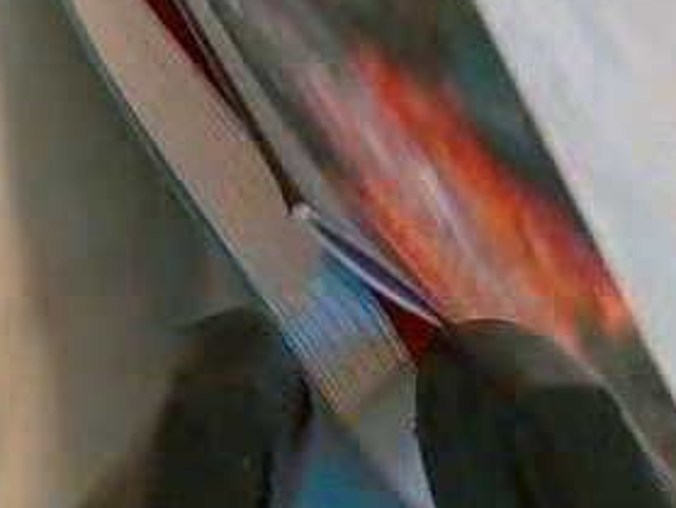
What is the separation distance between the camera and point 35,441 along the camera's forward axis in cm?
15.6

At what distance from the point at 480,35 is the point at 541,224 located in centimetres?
7.5

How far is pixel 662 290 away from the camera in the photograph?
0.262 m

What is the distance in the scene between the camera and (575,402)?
0.076m

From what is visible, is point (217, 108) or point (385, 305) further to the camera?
point (217, 108)

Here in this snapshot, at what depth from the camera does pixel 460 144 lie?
9.32 inches

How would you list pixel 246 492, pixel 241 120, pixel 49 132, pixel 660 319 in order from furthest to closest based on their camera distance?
1. pixel 660 319
2. pixel 49 132
3. pixel 241 120
4. pixel 246 492

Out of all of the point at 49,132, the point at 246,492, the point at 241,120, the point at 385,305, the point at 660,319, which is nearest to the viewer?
the point at 246,492

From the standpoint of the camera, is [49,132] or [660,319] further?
[660,319]

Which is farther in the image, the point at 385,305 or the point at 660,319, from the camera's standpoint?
the point at 660,319

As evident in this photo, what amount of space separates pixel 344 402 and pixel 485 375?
2.6 cm

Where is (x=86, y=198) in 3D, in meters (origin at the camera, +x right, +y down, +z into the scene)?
(-0.047, -0.011, 0.185)

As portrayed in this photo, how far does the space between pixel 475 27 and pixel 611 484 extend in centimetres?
24.1

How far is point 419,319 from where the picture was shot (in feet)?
0.345

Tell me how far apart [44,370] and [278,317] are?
0.065 meters

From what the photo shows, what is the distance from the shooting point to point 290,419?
84mm

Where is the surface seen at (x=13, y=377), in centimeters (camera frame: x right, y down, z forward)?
(-5.3, 2.0, 16.0)

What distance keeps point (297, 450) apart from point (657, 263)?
0.660 feet

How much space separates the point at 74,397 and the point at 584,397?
0.348ft

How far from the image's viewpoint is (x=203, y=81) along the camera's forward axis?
0.443 ft

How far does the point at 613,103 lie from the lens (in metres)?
0.305

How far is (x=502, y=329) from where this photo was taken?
3.69 inches

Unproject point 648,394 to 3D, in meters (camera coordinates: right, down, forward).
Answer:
(0.071, 0.033, 0.234)
